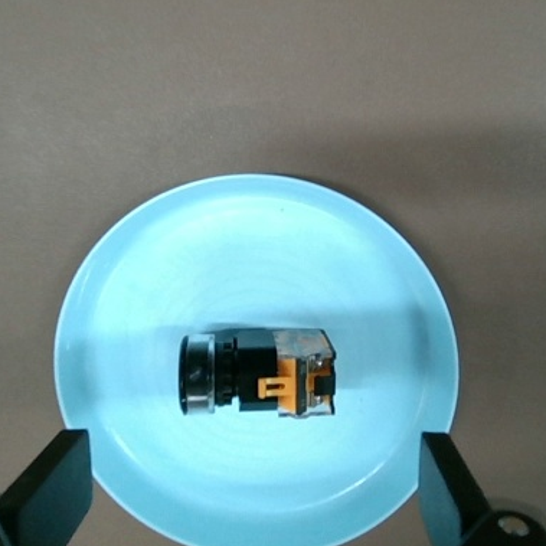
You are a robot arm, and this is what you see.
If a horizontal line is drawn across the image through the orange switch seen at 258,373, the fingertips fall below it.
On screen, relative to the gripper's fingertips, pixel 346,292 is higher.
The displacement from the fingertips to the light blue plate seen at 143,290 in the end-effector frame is 5.9 cm left, 3.5 cm up and 10.1 cm forward.
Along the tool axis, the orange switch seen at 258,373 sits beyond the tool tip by 7.1 cm.
